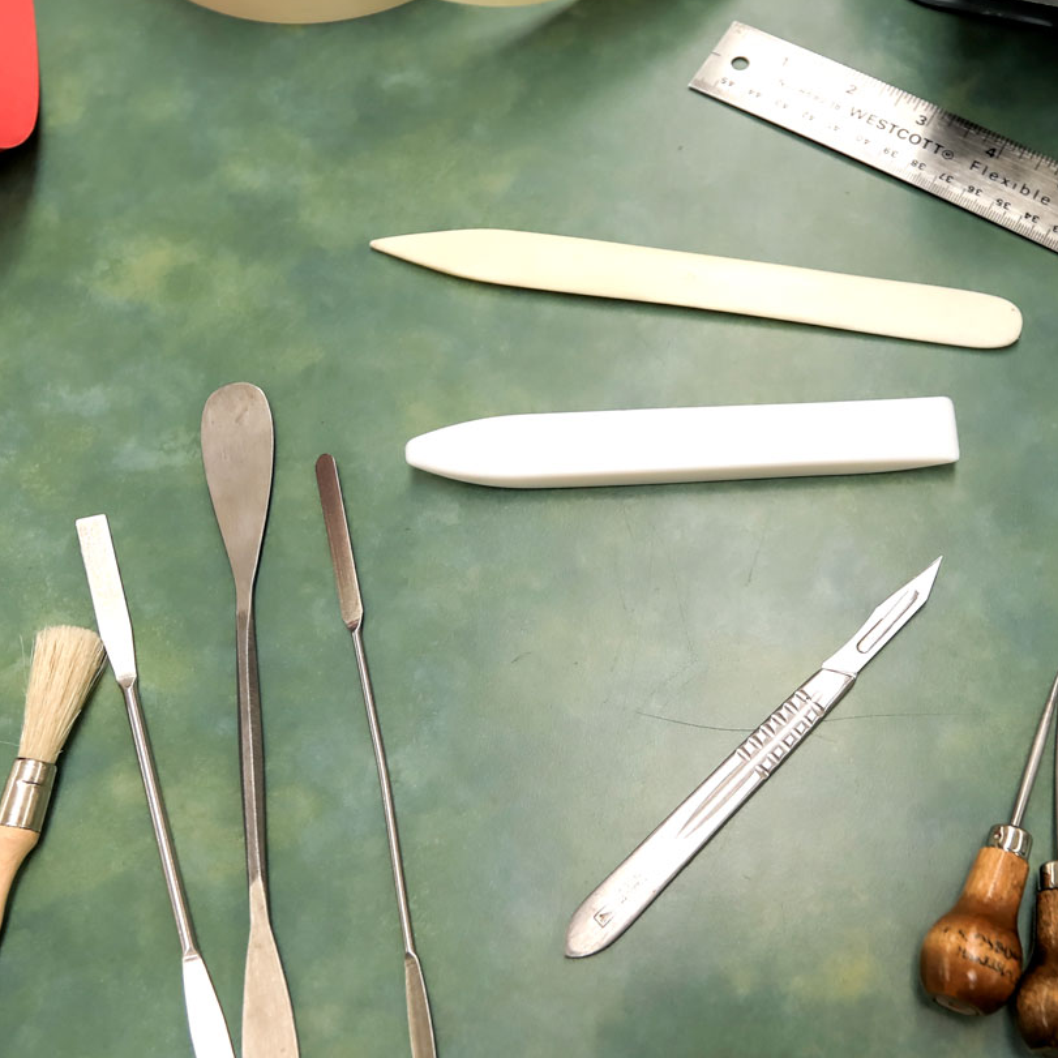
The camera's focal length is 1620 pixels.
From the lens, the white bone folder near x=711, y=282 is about 516 millimeters away.
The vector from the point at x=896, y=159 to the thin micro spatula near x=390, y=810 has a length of 267 millimeters.
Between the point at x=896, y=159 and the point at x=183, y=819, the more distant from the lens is the point at x=896, y=159.
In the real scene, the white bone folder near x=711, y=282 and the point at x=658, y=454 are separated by 64 millimeters, point to point.
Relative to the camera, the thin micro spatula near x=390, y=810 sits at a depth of 453 millimeters.
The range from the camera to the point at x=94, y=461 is 500 millimeters.
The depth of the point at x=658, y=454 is 490 millimeters.
